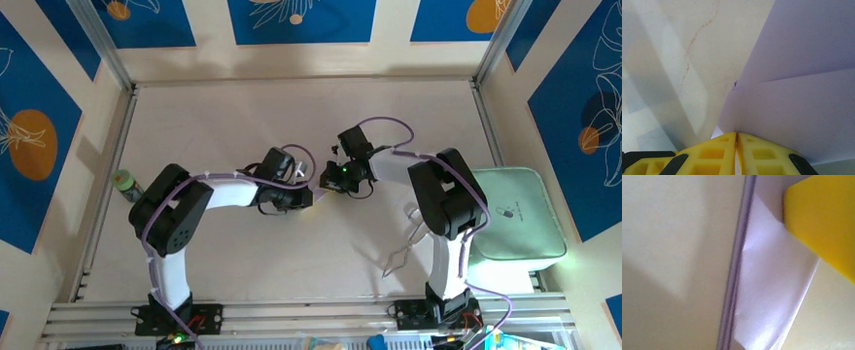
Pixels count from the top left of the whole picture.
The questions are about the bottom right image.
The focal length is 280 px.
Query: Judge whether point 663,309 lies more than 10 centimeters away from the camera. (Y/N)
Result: N
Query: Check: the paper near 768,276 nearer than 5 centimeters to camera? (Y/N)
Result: N
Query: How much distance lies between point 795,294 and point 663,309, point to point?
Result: ~5.0 centimeters
